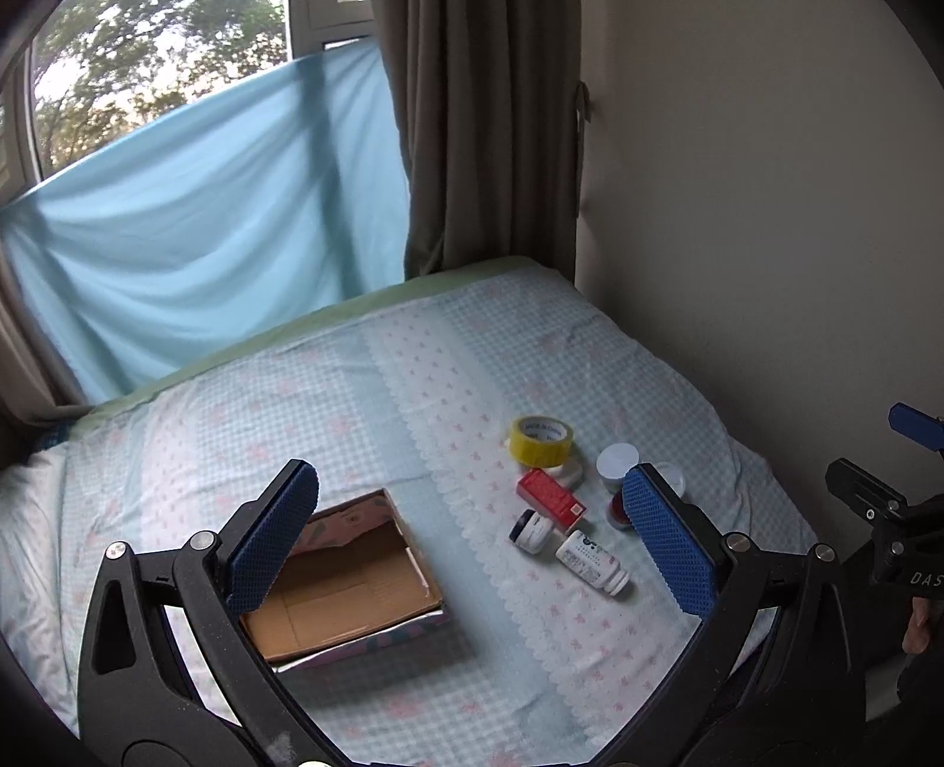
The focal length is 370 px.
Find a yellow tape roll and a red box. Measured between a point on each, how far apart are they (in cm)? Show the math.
Yellow tape roll: pixel (538, 441), depth ≈ 51.3 cm
Red box: pixel (538, 488), depth ≈ 49.4 cm
Difference across the image ≈ 6.7 cm
Depth difference = 51.3 − 49.4 = 1.9 cm
Total distance = √(difference across the image² + depth difference²) = √(6.7² + 1.9²) = 7.0 cm
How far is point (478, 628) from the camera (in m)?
0.386
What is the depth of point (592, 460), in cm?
55.8
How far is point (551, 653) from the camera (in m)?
0.350
